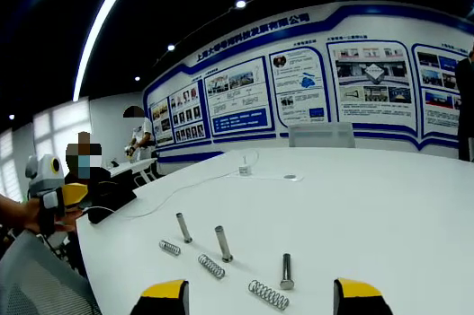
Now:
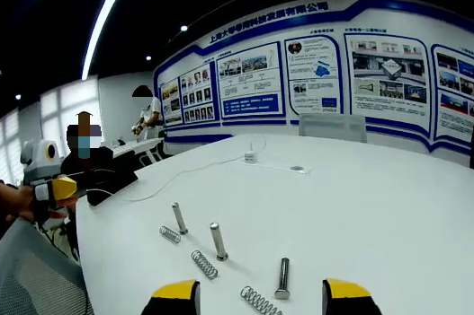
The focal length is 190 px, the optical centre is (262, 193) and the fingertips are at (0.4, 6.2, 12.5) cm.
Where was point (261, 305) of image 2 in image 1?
[268, 296]
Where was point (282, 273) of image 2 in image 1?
[285, 266]
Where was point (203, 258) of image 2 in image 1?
[210, 260]
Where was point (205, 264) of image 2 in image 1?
[212, 266]
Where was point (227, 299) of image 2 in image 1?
[234, 294]
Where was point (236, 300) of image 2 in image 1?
[244, 294]
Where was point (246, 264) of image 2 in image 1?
[251, 263]
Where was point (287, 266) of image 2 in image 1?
[289, 260]
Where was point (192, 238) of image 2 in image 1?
[197, 245]
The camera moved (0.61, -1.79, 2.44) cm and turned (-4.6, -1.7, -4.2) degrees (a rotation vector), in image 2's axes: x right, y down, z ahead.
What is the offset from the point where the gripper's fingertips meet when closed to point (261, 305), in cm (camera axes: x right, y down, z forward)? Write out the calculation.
Same point in image 1: (268, 296)
Lens distortion: too large to triangulate
Depth: about 18.1 cm
Right of the camera: about -0.1 cm
Down from the camera: about 12.2 cm
From the fingertips = (right, down, depth) - fingertips = (-0.1, 12.2, 18.1) - (0.4, 6.2, 12.5) = (-0.5, 6.0, 5.6) cm
Between the fingers? no
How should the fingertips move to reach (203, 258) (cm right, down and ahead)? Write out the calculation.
Same point in image 1: (210, 260)
Lens distortion: small
Without the rotation = (210, 260) rotated by (4.6, 1.7, 4.2) degrees = (213, 239)
Shift in y = 239 - 258 = -19 px
Pixels from centre = 239 - 193 = 46 px
Depth = (focal length * move down - pixels from centre * move ahead) / shift = (190 * (-1.79) - 46 * 2.44) / (-19) = (-340.1 - 112.24) / (-19) = -452.34 / (-19) = 23.8 cm
Right of the camera: about -7.9 cm
Down from the camera: about 8.7 cm
From the fingertips = (right, down, depth) - fingertips = (-7.9, 8.7, 23.8) - (0.4, 6.2, 12.5) = (-8.3, 2.5, 11.3) cm
Between the fingers? no
